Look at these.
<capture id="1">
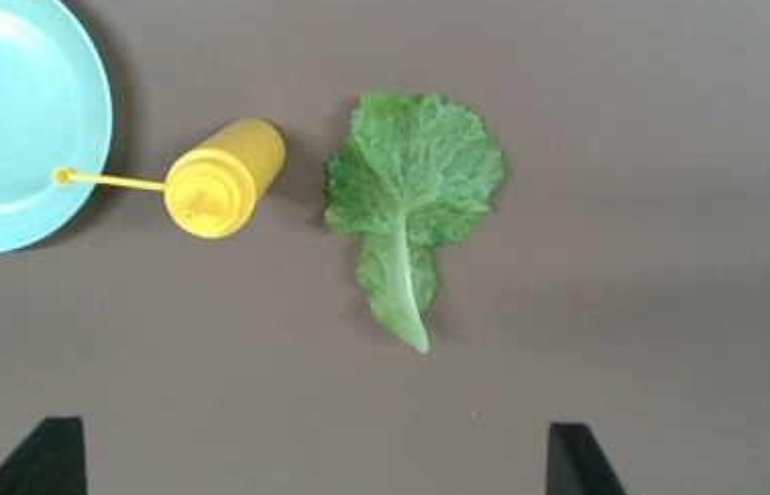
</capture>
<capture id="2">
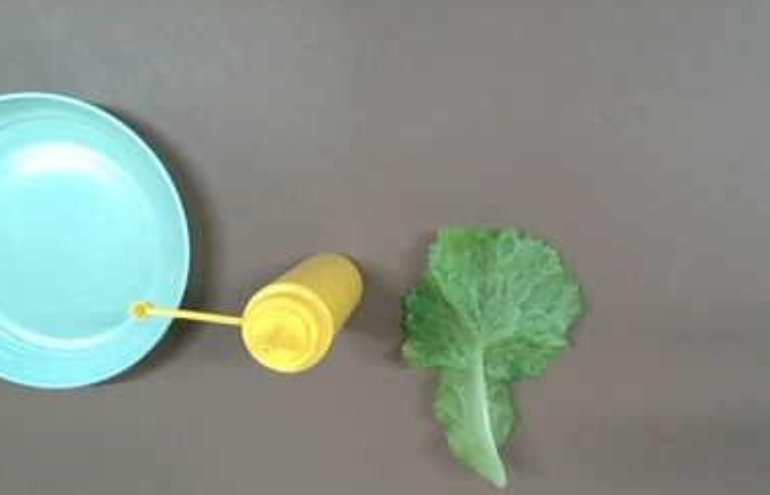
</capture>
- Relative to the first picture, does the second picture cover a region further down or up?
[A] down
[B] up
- [B]
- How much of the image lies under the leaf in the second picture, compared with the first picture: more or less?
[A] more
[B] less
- [B]
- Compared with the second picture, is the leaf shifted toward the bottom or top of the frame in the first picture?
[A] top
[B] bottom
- [A]
